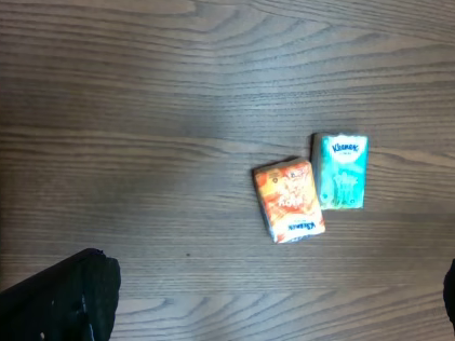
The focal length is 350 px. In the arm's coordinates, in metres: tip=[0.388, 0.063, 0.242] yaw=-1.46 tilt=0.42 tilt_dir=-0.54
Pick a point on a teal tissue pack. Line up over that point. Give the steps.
Teal tissue pack: at (338, 150)
Spot straight below the gripper: (210, 150)
Gap right in the picture ≈ 0.118 m
Gap up in the picture ≈ 0.001 m
Picture right, in the arm's axes = (cos(yaw), sin(yaw)) = (cos(-1.46), sin(-1.46)) = (0.111, -0.994)
Picture up, in the arm's axes = (-sin(yaw), cos(yaw)) = (0.994, 0.111)
Move = gap right × picture right + gap up × picture up = 0.118 × (0.111, -0.994) + 0.001 × (0.994, 0.111) = (0.014, -0.117) m
New position = tip + move = (0.388, 0.063) + (0.014, -0.117) = (0.402, -0.054) m
Length of the move = √(0.014² + (-0.117)²) = 0.118 m
Lined up already (within 0.02 m)? 0.118 ≥ 0.02, so no
